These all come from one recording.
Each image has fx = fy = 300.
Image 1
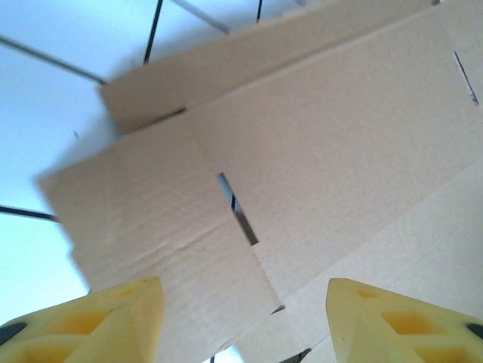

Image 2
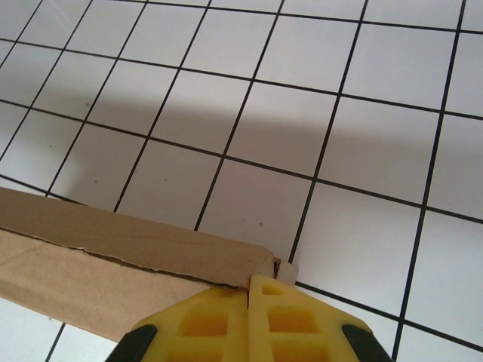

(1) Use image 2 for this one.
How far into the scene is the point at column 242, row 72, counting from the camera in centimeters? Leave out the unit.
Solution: 35.5
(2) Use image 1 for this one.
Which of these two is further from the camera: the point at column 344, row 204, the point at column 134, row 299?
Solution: point at column 344, row 204
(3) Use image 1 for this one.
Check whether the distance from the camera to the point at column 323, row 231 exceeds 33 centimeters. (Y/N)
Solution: N.
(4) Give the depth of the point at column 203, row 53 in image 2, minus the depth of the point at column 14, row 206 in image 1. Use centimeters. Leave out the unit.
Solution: 20.2
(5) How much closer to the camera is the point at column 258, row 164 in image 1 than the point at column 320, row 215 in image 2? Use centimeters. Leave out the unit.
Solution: 4.2
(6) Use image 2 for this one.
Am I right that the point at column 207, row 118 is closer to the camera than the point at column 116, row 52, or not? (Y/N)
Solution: Y.
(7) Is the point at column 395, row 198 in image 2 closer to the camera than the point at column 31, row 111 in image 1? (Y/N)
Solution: N.
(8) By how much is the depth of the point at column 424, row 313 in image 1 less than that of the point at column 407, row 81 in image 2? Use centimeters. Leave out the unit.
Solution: 23.7
